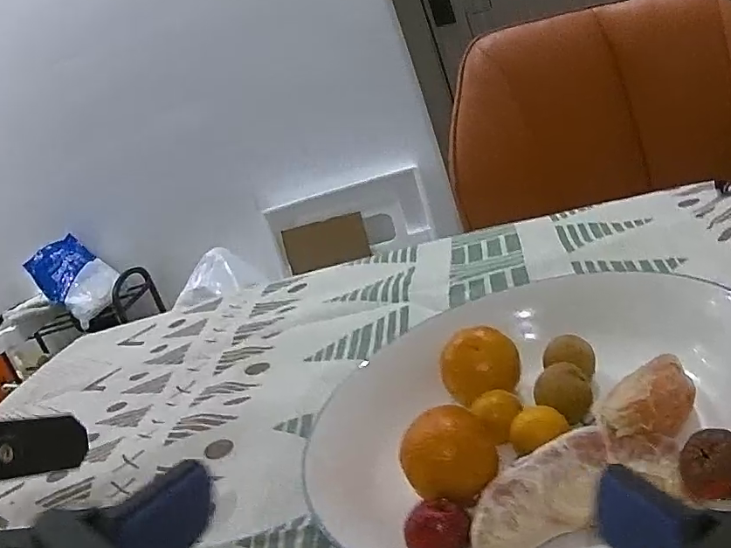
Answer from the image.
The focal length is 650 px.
the orange seen at 447,454 width across = 0.039 m
the orange seen at 447,454 range from camera = 0.245 m
